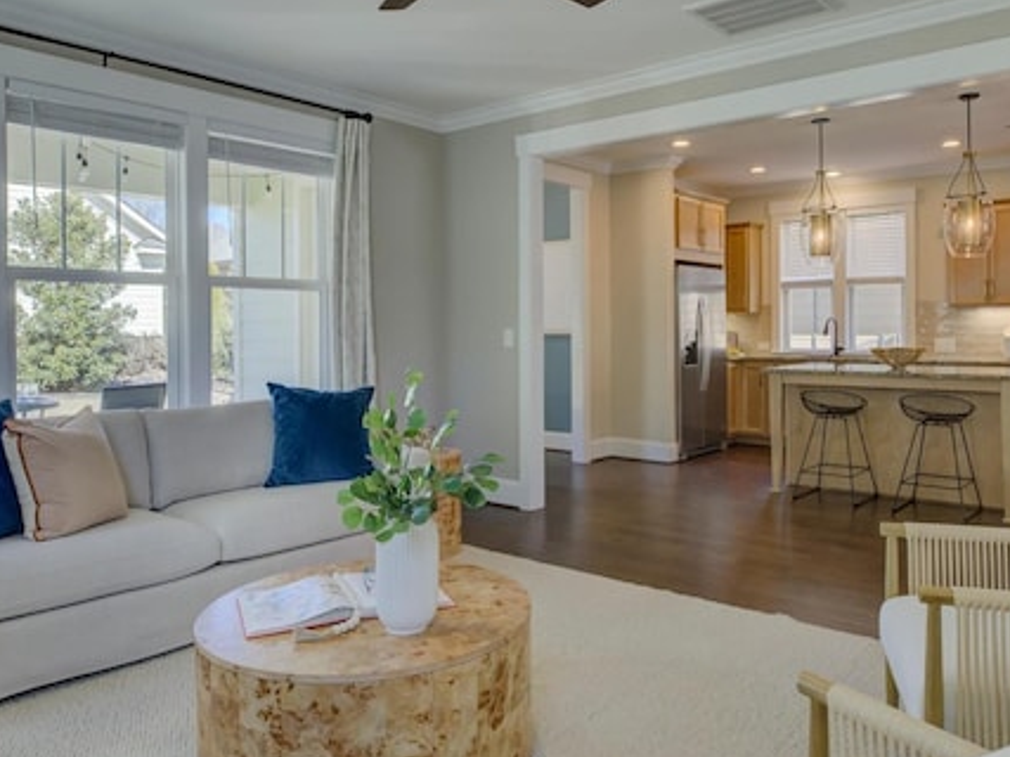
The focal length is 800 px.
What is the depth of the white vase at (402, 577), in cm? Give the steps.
Edge pixels: (412, 526), (411, 635)
Actual size ≈ 29.1 cm
Apparent size = √((412 - 411)² + (635 - 526)²) = 109 px
Depth = focal length × actual size / apparent size = 800 × 29.1 / 109 = 213.6 cm
